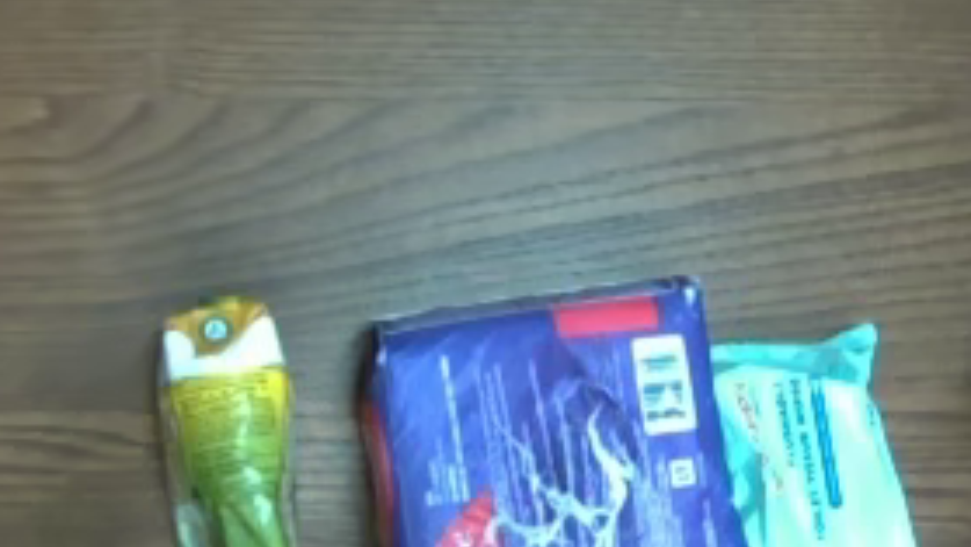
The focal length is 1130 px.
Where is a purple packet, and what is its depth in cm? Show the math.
Pixel: (555, 517)
Edge pixels: (380, 516), (720, 462)
Size in pixels = √((720 − 380)² + (516 − 462)²) = 344 px
True size ≈ 11.8 cm
Depth = focal length × true size ÷ size in pixels = 1130 × 11.8 ÷ 344 = 38.8 cm
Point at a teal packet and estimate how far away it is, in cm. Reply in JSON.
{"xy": [819, 496], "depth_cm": 41.5}
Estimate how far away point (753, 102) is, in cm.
47.7
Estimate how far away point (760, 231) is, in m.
0.466
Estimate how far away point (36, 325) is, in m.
0.430
